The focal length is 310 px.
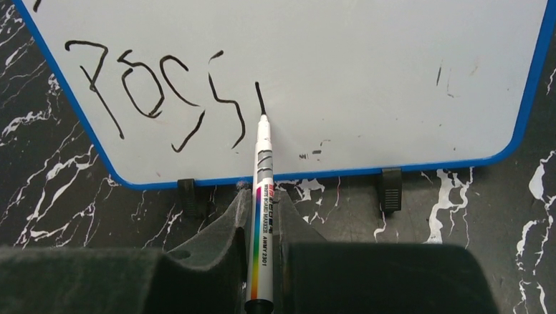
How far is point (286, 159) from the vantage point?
0.23 metres

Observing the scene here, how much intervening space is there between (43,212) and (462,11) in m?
0.38

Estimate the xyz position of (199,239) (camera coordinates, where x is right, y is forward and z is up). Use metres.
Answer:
(-0.022, 0.086, -0.023)

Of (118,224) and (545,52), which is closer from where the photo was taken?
(545,52)

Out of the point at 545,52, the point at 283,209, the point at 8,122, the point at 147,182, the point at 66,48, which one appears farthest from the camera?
the point at 8,122

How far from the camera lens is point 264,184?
150 millimetres

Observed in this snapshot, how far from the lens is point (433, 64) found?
180mm

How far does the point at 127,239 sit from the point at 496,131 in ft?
0.96

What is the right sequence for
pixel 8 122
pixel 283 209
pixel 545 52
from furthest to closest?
pixel 8 122
pixel 545 52
pixel 283 209

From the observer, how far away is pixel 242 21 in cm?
18.0

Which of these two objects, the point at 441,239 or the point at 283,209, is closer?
the point at 283,209

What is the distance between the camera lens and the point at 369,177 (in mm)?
241

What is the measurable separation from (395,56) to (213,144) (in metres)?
0.13

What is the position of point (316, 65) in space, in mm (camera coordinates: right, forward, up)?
(23, 188, 55)

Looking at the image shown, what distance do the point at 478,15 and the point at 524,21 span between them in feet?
0.08

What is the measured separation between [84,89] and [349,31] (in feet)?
0.59

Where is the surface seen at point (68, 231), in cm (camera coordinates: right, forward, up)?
(-19.5, 28.6, -6.9)

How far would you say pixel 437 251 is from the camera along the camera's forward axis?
0.03 metres

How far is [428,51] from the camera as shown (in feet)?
0.58

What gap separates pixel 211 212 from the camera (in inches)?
10.30

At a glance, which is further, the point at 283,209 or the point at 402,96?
the point at 402,96

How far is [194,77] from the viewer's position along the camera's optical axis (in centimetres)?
20.1

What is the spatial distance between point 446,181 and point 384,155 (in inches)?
2.19
